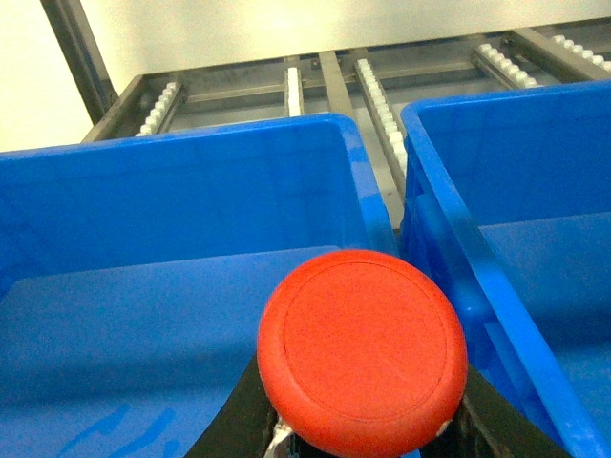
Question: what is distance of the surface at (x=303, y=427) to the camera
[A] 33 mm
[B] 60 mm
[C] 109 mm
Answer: B

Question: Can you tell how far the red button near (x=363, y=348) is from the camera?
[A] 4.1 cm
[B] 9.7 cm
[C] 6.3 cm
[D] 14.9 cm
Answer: C

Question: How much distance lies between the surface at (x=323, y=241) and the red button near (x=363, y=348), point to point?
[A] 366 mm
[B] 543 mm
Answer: A

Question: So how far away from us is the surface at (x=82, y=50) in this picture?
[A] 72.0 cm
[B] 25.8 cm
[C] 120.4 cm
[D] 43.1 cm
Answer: A

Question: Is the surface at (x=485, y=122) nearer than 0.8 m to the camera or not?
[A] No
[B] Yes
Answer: B

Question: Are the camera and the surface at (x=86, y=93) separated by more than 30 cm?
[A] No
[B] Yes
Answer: B

